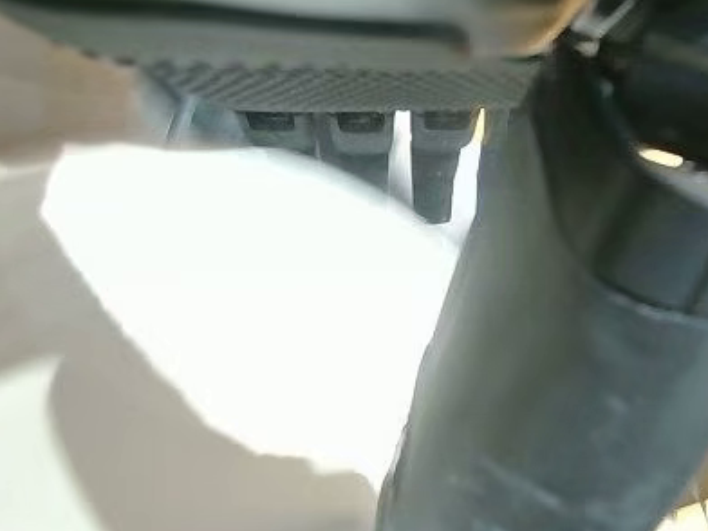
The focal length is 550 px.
Prompt: What's the distance from my viewpoint to pixel (484,289)?
[A] 99 mm [B] 63 mm
Response: [B] 63 mm

Prompt: Pixel (130,362) nearer to the lens than pixel (400,468)?
[A] Yes [B] No
Response: [B] No

Prompt: what's the real distance pixel (396,65) to pixel (130,362)
[A] 455 mm [B] 103 mm [C] 216 mm
Response: [B] 103 mm

Prompt: How far away from the viewer does pixel (582,475) sit?
[A] 92 mm [B] 62 mm
Response: [B] 62 mm

